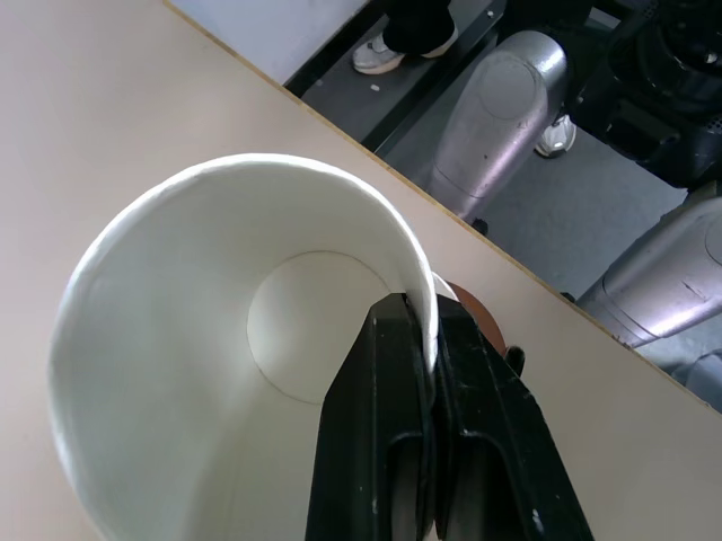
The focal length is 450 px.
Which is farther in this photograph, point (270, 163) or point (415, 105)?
point (415, 105)

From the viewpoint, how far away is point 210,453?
0.109m

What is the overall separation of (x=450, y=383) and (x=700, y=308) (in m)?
0.414

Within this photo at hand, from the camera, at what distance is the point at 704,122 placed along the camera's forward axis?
321 mm

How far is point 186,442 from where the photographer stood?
10.2cm

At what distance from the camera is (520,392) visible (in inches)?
2.48

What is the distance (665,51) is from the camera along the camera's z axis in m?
0.300

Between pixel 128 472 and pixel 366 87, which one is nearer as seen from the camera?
pixel 128 472

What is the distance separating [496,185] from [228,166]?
440 mm

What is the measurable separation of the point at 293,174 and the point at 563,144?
0.980m

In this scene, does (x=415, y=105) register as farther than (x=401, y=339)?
Yes

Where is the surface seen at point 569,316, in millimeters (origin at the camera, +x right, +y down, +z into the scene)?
(116, 24, 247)

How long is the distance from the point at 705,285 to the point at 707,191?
7.6 centimetres

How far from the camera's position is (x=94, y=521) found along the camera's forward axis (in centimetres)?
6.9

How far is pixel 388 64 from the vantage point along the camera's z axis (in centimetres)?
103.1

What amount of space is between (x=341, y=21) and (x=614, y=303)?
0.973 meters

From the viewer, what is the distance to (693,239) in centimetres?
34.9

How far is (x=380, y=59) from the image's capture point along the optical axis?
1.038m

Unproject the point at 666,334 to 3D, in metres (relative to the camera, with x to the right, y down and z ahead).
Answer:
(0.292, 0.058, 0.420)

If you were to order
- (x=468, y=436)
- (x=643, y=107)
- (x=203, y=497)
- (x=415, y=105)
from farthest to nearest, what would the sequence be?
(x=415, y=105)
(x=643, y=107)
(x=203, y=497)
(x=468, y=436)

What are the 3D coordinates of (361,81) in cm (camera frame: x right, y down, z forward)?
(0.1, -45.6, 104.7)

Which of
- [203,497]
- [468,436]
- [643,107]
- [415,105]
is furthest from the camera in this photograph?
[415,105]

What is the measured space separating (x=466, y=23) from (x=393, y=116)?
0.288 m
